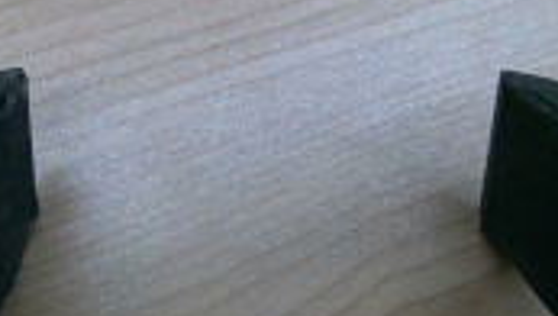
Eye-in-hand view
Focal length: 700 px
### closer one? the surface at (1, 220) / the surface at (501, 301)
the surface at (1, 220)

### The surface at (256, 4) is how far from the camera, in cm?
12.5 cm

### depth from camera for the surface at (420, 304)
Report lengths in cm.
10.8 cm

### distance from camera to the surface at (182, 91), in cm?
11.6 cm

### Checking: how far is the surface at (369, 130) from my camera right now, in cm?
11.8 cm

### How far away from the viewer does the surface at (130, 82) sit, in cm?
11.6 cm

